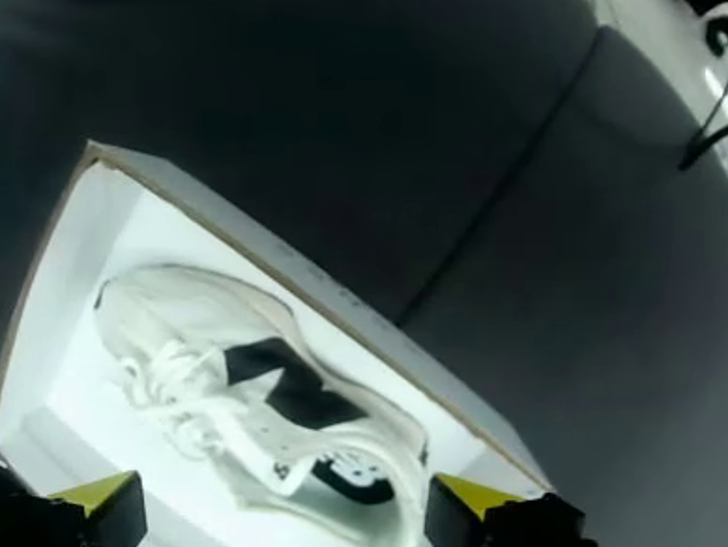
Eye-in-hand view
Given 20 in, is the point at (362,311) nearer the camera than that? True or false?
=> True
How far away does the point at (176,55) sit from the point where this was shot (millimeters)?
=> 273
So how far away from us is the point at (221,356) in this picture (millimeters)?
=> 234
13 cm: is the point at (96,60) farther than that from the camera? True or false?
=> True
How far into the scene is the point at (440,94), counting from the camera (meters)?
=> 0.287
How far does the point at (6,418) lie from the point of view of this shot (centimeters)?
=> 22.1
